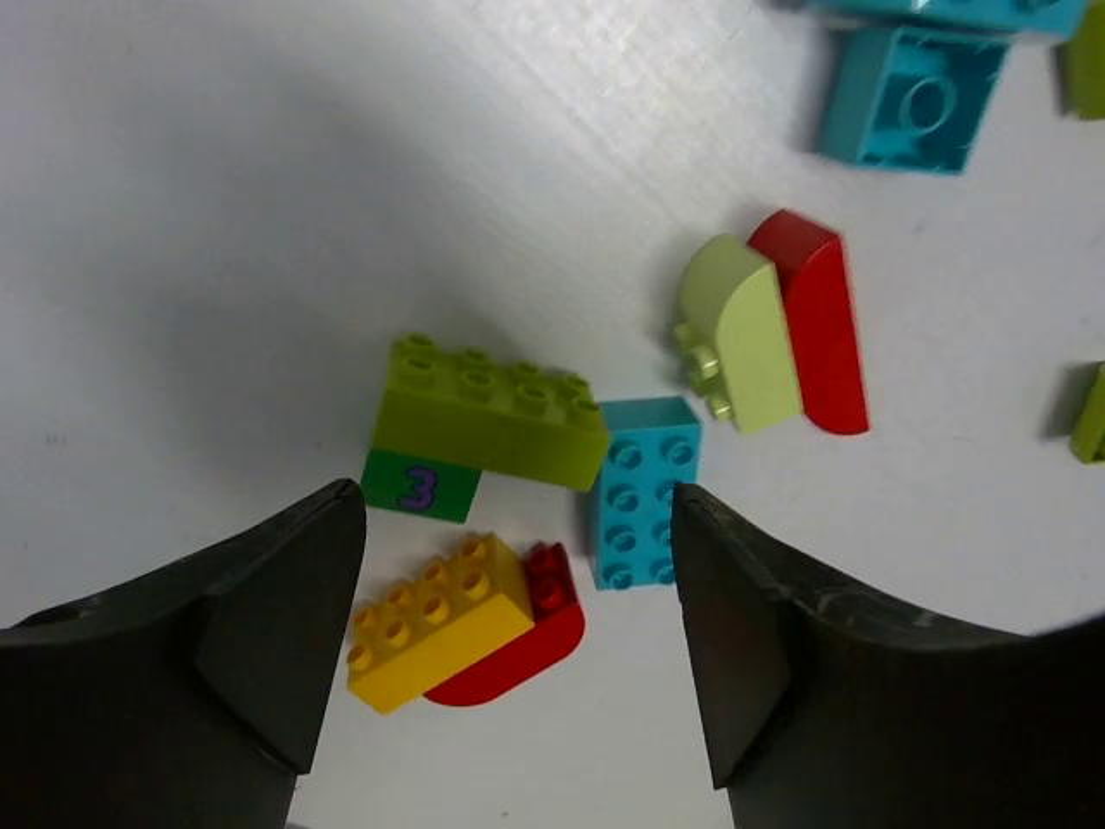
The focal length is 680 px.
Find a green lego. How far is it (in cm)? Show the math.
Pixel: (467, 410)
Endpoints: (385, 388), (607, 436)
Size in the image = √((607 - 385)² + (436 - 388)²) = 227 px
Real size ≈ 6.3 cm
Depth = focal length · real size / size in the image = 680 · 6.3 / 227 = 18.9 cm
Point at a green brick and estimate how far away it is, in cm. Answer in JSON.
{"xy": [1088, 441], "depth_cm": 24.4}
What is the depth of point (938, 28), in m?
0.158
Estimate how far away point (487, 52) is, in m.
0.173
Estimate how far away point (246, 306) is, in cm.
19.4
